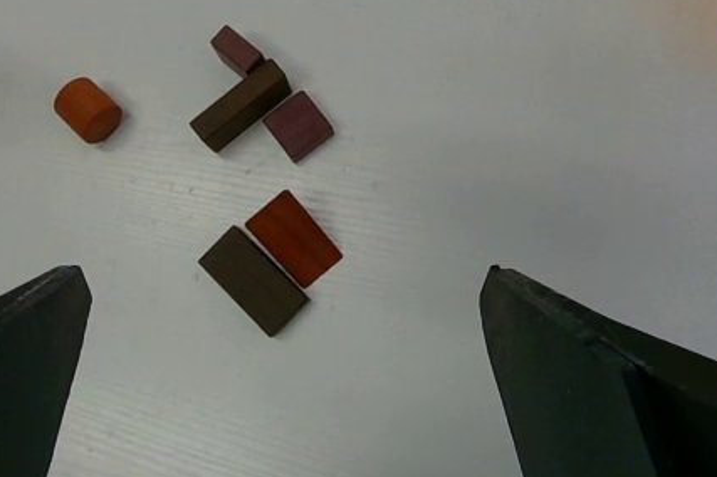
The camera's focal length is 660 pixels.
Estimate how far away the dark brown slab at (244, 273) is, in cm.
36.5
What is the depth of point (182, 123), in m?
0.40
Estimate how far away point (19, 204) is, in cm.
40.8
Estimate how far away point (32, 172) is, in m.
0.41
